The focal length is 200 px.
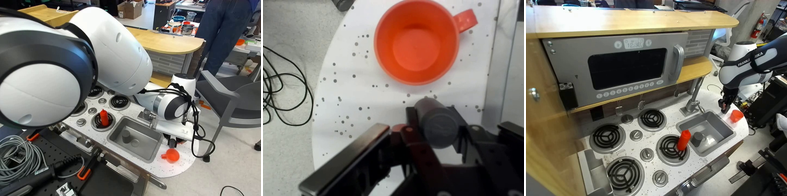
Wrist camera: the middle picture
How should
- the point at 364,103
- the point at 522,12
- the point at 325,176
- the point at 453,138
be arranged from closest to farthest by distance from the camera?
the point at 325,176, the point at 453,138, the point at 364,103, the point at 522,12

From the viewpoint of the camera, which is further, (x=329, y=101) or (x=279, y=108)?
(x=279, y=108)

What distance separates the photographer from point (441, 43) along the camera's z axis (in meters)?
0.17

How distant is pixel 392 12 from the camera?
0.14 m

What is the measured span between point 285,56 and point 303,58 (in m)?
0.08

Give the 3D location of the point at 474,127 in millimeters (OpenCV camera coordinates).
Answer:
(51, 19, 124)

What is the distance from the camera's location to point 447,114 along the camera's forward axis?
0.13 m

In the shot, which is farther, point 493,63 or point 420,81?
point 493,63

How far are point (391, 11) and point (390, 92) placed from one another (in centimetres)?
7.4

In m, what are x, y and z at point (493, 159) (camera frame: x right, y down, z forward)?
(0.043, 0.027, 0.085)

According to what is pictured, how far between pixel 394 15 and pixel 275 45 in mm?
830

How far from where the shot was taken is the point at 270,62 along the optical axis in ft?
2.70

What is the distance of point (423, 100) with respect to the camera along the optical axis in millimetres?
168

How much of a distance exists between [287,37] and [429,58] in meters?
0.80

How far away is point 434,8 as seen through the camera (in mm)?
134

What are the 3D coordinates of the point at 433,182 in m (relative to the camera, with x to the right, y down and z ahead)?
(0.014, 0.031, 0.072)

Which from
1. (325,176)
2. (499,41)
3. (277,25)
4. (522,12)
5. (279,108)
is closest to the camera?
(325,176)

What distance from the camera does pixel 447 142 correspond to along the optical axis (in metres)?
0.13

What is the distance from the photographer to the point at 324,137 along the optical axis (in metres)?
0.20

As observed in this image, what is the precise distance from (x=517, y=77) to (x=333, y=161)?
223 mm

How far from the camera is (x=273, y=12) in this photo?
0.79 metres

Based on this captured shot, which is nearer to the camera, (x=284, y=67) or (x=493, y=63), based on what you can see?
(x=493, y=63)

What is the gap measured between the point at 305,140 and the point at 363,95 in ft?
2.53
